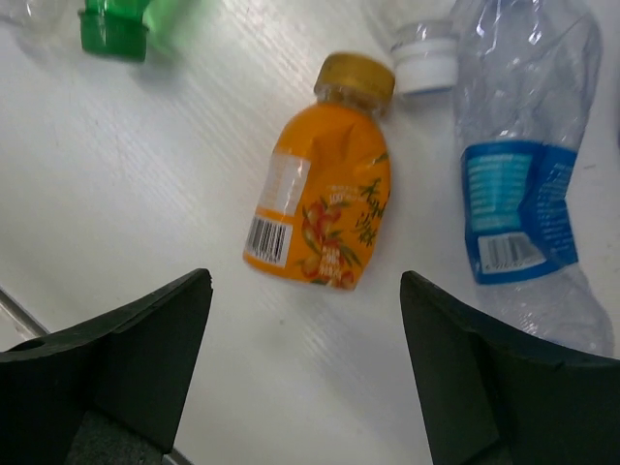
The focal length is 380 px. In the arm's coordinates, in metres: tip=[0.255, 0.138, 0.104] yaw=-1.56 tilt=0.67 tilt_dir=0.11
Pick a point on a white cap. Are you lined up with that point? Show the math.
White cap: pixel (424, 63)
Spot straight below the gripper: (310, 259)
Gap right in the picture ≈ 0.050 m
Gap up in the picture ≈ 0.088 m
Picture right, in the arm's axes = (cos(yaw), sin(yaw)) = (cos(-1.56), sin(-1.56)) = (0.011, -1.000)
Picture up, in the arm's axes = (-sin(yaw), cos(yaw)) = (1.000, 0.011)
Move = gap right × picture right + gap up × picture up = 0.050 × (0.011, -1.000) + 0.088 × (1.000, 0.011) = (0.089, -0.049) m
Target = tip + move = (0.255, 0.138) + (0.089, -0.049) = (0.344, 0.089) m
Length of the move = √(0.089² + (-0.049)²) = 0.102 m
Lined up (within 0.02 m)? 0.102 ≥ 0.02, so no
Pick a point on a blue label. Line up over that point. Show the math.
Blue label: pixel (519, 239)
Spot straight below the gripper: (310, 259)
Gap right in the picture ≈ 0.089 m
Gap up in the picture ≈ 0.013 m
Picture right, in the arm's axes = (cos(yaw), sin(yaw)) = (cos(-1.56), sin(-1.56)) = (0.011, -1.000)
Picture up, in the arm's axes = (-sin(yaw), cos(yaw)) = (1.000, 0.011)
Move = gap right × picture right + gap up × picture up = 0.089 × (0.011, -1.000) + 0.013 × (1.000, 0.011) = (0.014, -0.089) m
Target = tip + move = (0.255, 0.138) + (0.014, -0.089) = (0.269, 0.049) m
Length of the move = √(0.014² + (-0.089)²) = 0.090 m
Lined up before moving (within 0.02 m)? 0.090 ≥ 0.02, so no
